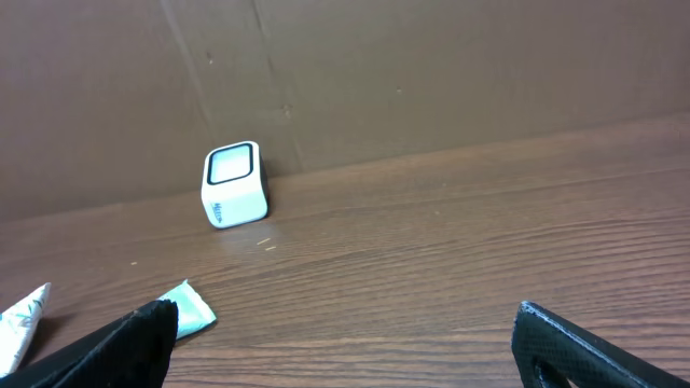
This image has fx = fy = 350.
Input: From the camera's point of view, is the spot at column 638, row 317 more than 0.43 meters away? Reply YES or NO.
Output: NO
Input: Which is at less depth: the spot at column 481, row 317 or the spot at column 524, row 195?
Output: spot at column 481, row 317
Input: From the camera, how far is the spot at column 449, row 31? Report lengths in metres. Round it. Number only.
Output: 0.51
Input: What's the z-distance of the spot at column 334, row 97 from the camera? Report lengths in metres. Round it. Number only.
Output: 0.58
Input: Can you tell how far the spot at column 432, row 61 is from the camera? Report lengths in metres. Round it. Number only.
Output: 0.54
